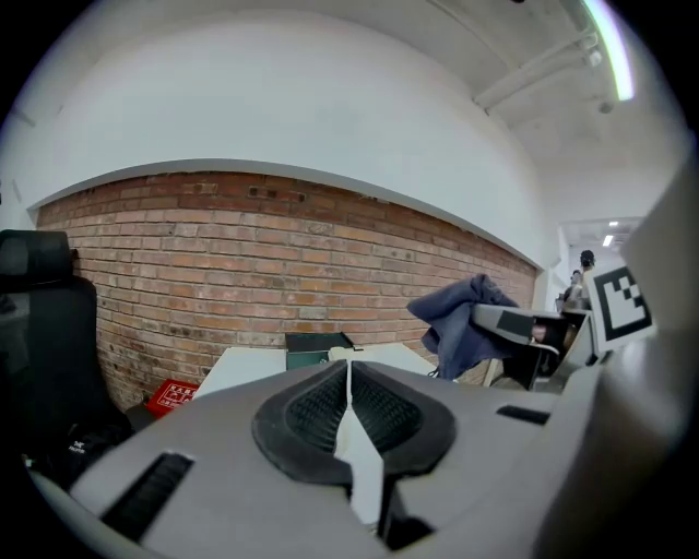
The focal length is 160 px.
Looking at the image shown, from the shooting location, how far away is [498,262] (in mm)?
1137

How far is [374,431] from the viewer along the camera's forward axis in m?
0.077

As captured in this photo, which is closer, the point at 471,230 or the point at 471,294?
the point at 471,294

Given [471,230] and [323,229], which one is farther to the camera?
[471,230]

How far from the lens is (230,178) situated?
52.2 cm

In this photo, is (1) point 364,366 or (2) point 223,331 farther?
(2) point 223,331

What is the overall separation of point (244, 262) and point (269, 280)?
4.72 inches

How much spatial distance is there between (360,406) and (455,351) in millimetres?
140

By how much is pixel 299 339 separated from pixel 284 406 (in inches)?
23.75

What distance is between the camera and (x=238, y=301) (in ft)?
1.883

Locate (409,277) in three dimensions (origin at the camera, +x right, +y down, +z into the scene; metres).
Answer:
(0.305, -0.010, 0.813)

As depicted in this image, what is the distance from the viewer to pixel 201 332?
52.6 cm

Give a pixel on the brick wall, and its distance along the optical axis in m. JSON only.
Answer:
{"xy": [218, 274], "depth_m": 0.543}

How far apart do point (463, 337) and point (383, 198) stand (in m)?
0.663

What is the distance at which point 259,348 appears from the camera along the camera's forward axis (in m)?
0.606

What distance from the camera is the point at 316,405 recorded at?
7.1 centimetres

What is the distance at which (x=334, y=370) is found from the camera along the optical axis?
9.2 centimetres

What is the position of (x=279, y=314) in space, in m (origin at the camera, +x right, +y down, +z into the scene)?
(-0.283, 0.142, 0.628)
